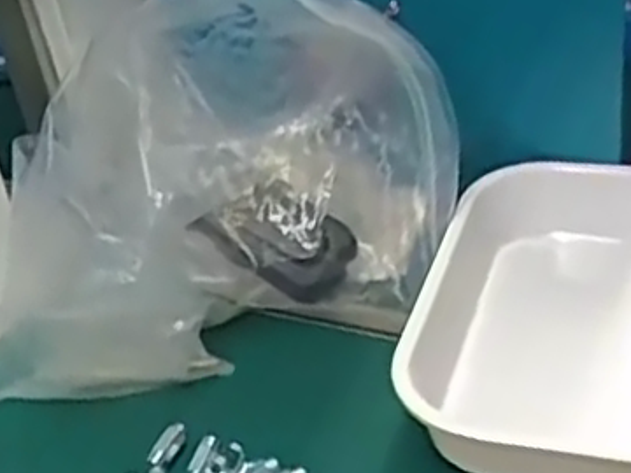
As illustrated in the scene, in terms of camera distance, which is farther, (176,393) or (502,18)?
(502,18)

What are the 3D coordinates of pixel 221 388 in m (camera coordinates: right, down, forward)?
(-0.051, 0.082, 0.579)

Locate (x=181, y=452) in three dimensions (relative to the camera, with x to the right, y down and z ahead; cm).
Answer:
(-6.7, 10.9, 53.8)

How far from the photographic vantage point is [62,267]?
0.55 m

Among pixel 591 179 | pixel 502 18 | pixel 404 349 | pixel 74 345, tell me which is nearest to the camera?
pixel 404 349

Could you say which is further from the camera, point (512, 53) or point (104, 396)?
point (512, 53)

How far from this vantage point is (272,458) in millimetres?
519

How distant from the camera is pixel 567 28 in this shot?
2.363 feet

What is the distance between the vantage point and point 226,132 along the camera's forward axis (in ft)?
2.11

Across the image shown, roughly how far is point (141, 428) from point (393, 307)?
0.523 feet

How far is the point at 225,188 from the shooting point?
593 millimetres

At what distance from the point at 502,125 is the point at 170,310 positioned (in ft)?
1.29

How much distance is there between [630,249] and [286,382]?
0.22m

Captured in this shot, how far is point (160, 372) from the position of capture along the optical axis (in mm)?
584

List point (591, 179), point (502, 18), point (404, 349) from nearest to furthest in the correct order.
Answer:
point (404, 349) < point (591, 179) < point (502, 18)

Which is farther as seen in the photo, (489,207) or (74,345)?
(489,207)

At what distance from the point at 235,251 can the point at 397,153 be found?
10.8cm

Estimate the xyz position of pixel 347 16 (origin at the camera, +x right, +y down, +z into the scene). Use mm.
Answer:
(15, -105, 514)

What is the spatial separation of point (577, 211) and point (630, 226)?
0.102ft

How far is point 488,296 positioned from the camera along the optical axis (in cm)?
65.3

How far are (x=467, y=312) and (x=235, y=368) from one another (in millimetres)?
150

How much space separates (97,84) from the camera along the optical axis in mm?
660

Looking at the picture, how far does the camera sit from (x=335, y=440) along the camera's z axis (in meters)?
0.53
